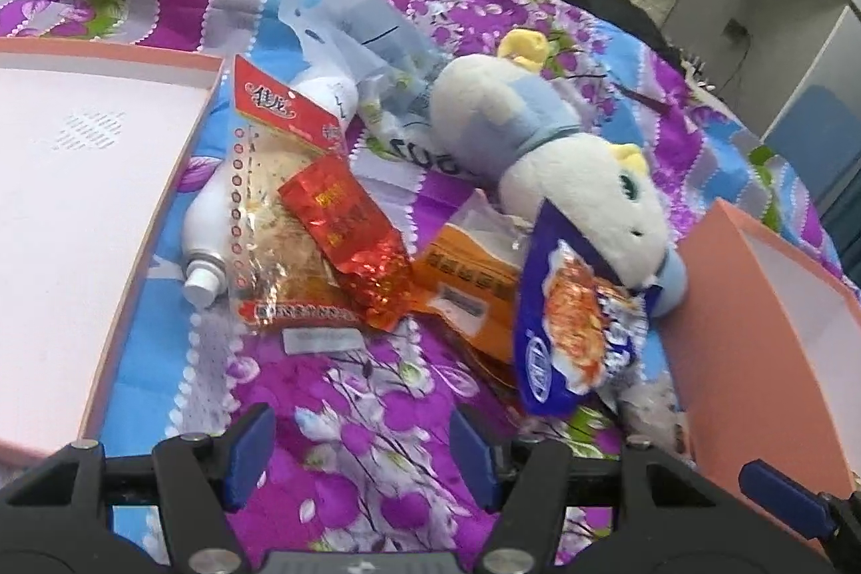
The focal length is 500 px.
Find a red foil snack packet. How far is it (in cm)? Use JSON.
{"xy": [325, 197], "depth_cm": 26.9}
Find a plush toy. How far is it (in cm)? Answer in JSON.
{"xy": [503, 122], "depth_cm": 33.3}
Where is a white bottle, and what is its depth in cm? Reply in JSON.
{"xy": [206, 221], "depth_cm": 24.3}
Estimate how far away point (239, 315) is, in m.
0.228
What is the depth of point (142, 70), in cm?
37.2
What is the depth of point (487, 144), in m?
0.352
